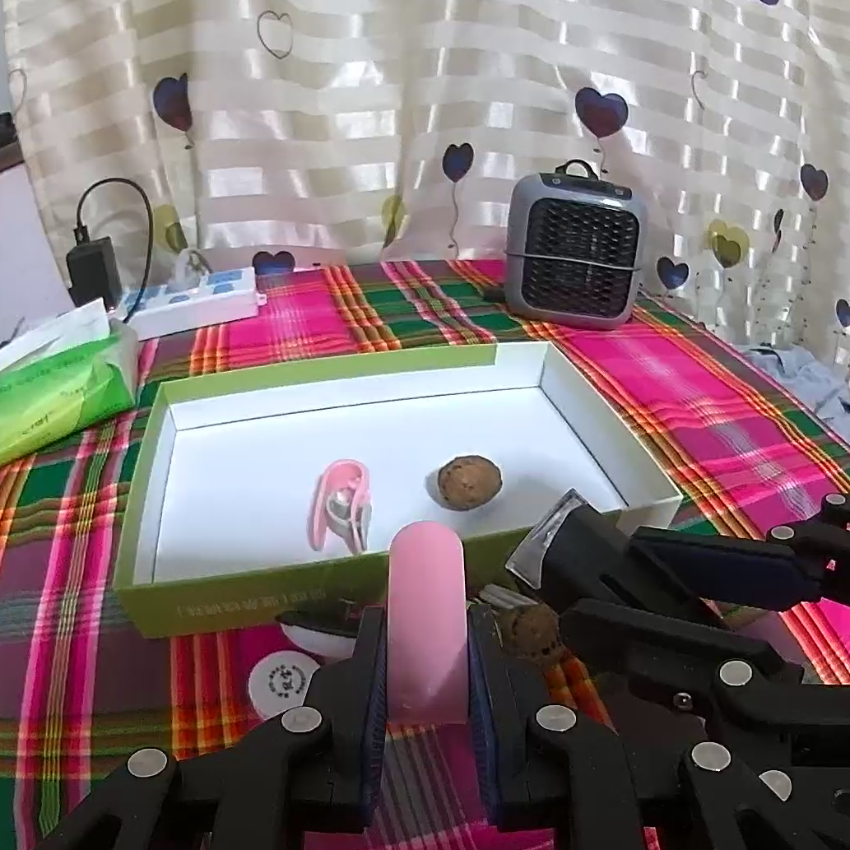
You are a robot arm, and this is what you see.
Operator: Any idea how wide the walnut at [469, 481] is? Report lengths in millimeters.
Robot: 30 millimeters
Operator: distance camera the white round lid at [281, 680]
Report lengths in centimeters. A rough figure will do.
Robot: 16 centimeters
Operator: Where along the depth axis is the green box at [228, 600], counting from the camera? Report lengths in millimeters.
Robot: 175 millimeters
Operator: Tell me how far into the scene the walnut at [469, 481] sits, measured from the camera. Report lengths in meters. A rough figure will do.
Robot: 0.23 meters
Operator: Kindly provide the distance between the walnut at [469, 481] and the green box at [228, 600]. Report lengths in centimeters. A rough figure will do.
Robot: 12 centimeters
